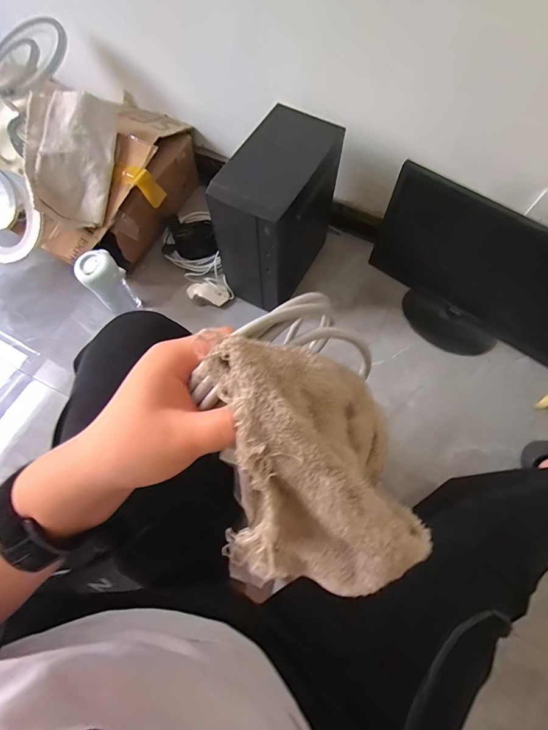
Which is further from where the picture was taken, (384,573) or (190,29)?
(190,29)

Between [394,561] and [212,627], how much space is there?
0.719ft

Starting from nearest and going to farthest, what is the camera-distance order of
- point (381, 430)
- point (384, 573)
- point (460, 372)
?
point (384, 573) → point (381, 430) → point (460, 372)

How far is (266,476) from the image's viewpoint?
150 millimetres

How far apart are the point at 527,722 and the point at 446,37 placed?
130.9 centimetres

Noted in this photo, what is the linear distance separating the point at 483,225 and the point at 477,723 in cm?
104.6

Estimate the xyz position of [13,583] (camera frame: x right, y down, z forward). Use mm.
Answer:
(-178, 149, 238)

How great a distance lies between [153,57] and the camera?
3.140ft

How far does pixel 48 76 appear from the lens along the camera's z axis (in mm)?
745

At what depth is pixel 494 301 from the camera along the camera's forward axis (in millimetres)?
921

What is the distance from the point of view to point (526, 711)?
647mm

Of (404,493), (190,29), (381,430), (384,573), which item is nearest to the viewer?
(384,573)

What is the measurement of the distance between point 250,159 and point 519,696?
1.14m

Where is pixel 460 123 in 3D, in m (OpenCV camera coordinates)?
(0.413, -0.536, 0.778)

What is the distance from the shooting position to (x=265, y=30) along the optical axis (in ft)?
3.63

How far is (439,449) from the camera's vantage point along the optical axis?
81.6 cm

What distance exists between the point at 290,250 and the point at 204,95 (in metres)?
0.73

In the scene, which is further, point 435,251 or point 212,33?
point 212,33

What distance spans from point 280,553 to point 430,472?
28.15 inches

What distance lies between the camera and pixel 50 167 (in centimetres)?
73.6

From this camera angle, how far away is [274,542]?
0.18 m

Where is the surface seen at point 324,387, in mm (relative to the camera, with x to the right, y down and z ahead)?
(24, 11, 168)

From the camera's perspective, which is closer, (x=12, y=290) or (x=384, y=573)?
(x=384, y=573)
